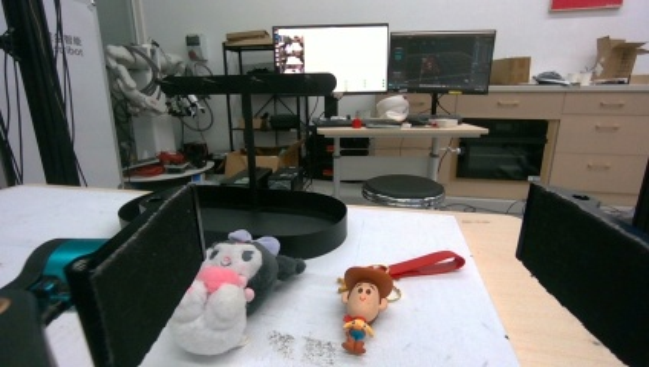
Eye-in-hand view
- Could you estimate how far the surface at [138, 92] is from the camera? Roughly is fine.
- roughly 256 centimeters
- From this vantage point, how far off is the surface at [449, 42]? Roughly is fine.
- roughly 177 centimeters
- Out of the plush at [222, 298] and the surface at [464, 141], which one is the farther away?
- the surface at [464, 141]
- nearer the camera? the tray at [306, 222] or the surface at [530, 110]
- the tray at [306, 222]
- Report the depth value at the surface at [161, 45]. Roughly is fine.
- roughly 342 centimeters
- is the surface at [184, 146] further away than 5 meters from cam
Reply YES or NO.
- NO
